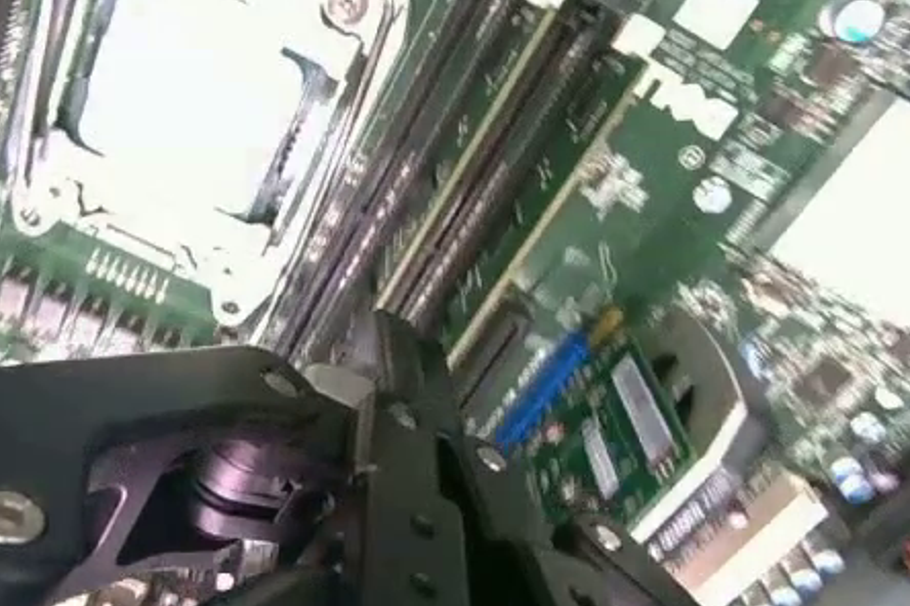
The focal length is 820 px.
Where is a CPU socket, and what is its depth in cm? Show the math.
Pixel: (228, 62)
Opposite edges: (72, 17), (351, 144)
Apparent size = sqrt((351 - 72)^2 + (144 - 17)^2) = 307 px
True size ≈ 6.8 cm
Depth = focal length * true size / apparent size = 820 * 6.8 / 307 = 18.2 cm
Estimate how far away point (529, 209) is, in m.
0.198
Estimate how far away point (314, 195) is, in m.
0.198
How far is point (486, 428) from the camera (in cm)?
23.6
